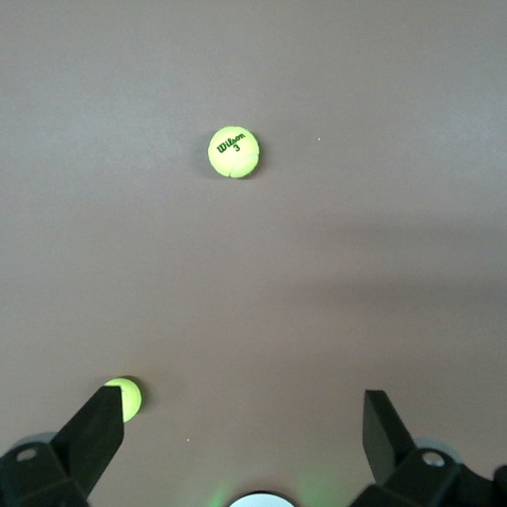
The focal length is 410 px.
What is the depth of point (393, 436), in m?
0.118
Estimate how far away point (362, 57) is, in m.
0.567
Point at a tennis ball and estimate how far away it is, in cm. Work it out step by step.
Location: (235, 148)
Endpoints: (208, 148), (258, 155)
Size in the image = √((258 − 208)² + (155 − 148)²) = 50 px
Real size ≈ 6.7 cm
Distance = focal length × real size ÷ size in the image = 410 × 6.7 ÷ 50 = 54.9 cm
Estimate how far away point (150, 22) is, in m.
0.557
